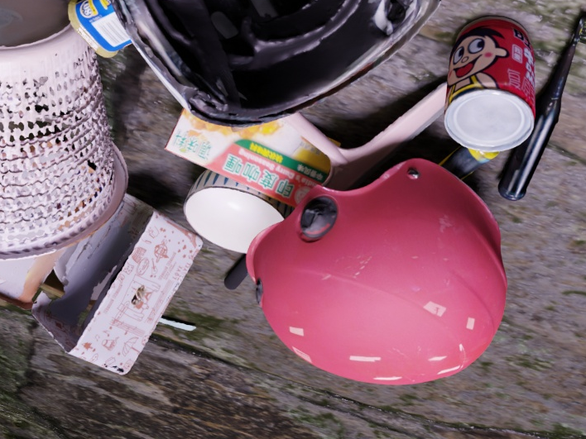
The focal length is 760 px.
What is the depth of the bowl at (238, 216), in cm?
81.5
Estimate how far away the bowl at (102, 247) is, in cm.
95.3
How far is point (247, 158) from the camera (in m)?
0.728
